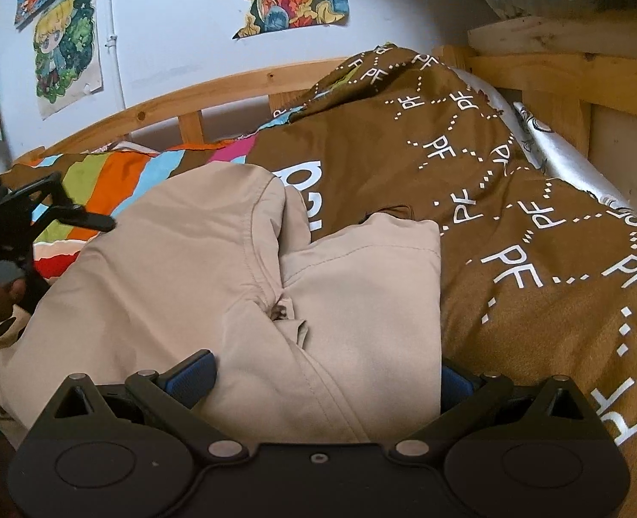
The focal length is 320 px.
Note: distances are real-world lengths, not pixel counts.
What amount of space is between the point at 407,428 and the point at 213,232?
179mm

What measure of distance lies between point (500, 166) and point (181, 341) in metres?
0.28

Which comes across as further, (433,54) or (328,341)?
(433,54)

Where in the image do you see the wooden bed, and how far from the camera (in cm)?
[542,67], 26.2 cm

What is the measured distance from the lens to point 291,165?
0.39 m

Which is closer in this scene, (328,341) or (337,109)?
(328,341)

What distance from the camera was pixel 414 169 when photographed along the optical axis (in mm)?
288

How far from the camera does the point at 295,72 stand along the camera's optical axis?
518mm

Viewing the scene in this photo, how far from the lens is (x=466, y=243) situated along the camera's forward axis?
19.5 centimetres

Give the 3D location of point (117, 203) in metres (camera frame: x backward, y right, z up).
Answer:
(-0.479, -0.354, 0.103)

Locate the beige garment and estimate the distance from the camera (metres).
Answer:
[248,285], 0.158 metres

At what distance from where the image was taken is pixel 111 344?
125mm

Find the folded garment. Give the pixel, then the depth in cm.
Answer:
[273,293], 15.8 cm

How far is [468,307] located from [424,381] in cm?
5.4

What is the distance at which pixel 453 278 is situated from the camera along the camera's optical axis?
0.16m

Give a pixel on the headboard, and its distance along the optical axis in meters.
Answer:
[214,92], 0.538 meters

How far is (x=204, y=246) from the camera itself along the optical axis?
20.5 centimetres

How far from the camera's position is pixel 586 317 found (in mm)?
97

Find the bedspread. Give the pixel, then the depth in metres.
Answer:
[508, 225], 0.185 metres

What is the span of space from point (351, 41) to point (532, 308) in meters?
0.63

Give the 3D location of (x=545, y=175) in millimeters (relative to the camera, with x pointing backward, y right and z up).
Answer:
(-224, 199, 77)

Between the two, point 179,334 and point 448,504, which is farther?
point 179,334
